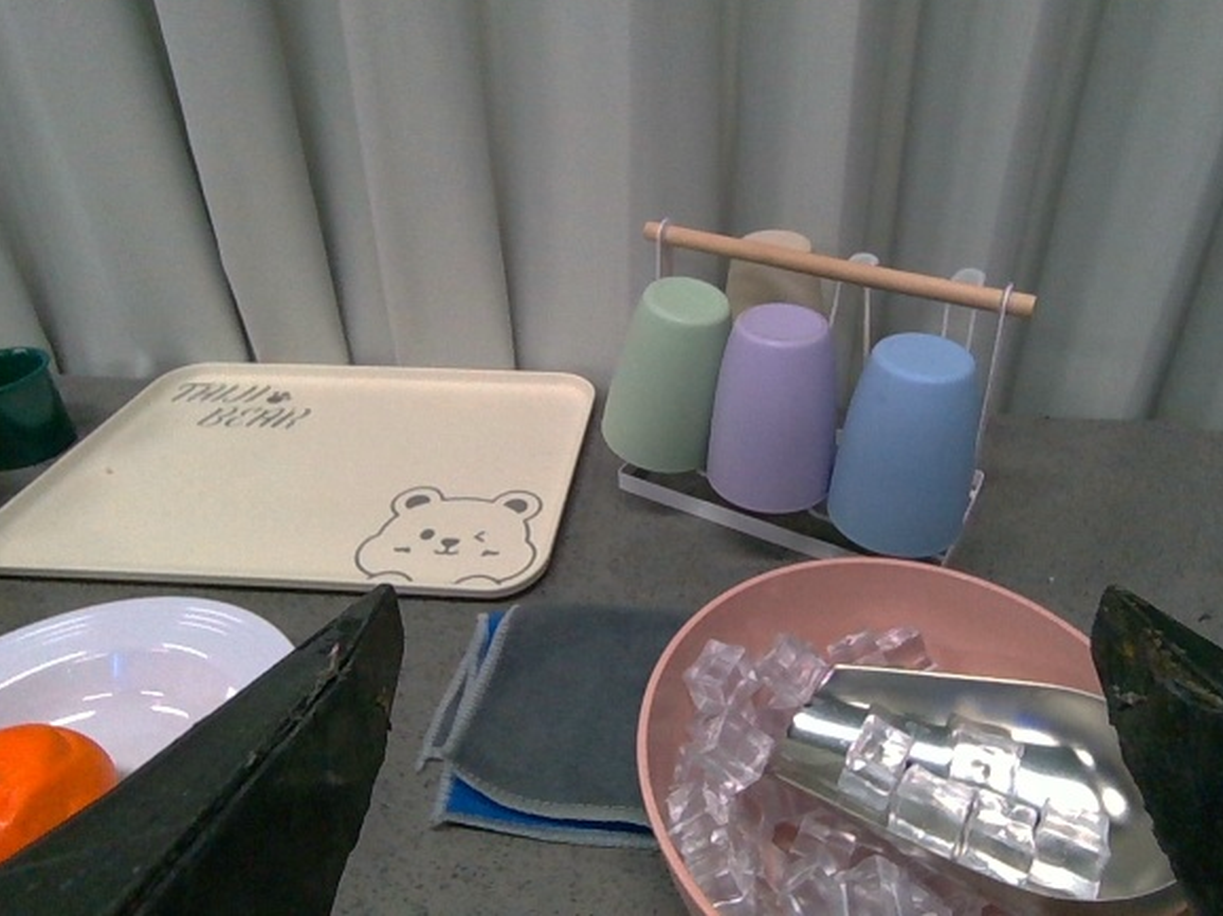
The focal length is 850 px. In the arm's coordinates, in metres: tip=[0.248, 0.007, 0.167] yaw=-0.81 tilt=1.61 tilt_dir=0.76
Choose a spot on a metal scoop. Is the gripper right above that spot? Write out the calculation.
Metal scoop: at (1071, 752)
Going straight down, the gripper lands: below the picture
Offset right in the picture ≈ 0.135 m
Offset up in the picture ≈ 0.133 m
Picture right, in the arm's axes = (cos(yaw), sin(yaw)) = (cos(-0.81), sin(-0.81)) = (0.689, -0.724)
Picture up, in the arm's axes = (-sin(yaw), cos(yaw)) = (0.724, 0.689)
Move = offset right × picture right + offset up × picture up = 0.135 × (0.689, -0.724) + 0.133 × (0.724, 0.689) = (0.189, -0.006) m
New position = tip + move = (0.248, 0.007) + (0.189, -0.006) = (0.437, 0.001) m
Distance to move = √(0.189² + (-0.006)²) = 0.189 m
Lined up (within 0.02 m)? 0.189 ≥ 0.02, so no
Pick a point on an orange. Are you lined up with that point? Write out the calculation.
Orange: at (41, 768)
Going straight down, the gripper lands: below the picture
Offset right in the picture ≈ -0.266 m
Offset up in the picture ≈ 0.155 m
Picture right, in the arm's axes = (cos(yaw), sin(yaw)) = (cos(-0.81), sin(-0.81)) = (0.689, -0.724)
Picture up, in the arm's axes = (-sin(yaw), cos(yaw)) = (0.724, 0.689)
Move = offset right × picture right + offset up × picture up = -0.266 × (0.689, -0.724) + 0.155 × (0.724, 0.689) = (-0.071, 0.299) m
New position = tip + move = (0.248, 0.007) + (-0.071, 0.299) = (0.177, 0.306) m
Distance to move = √((-0.071)² + 0.299²) = 0.307 m
Lined up (within 0.02 m)? 0.307 ≥ 0.02, so no
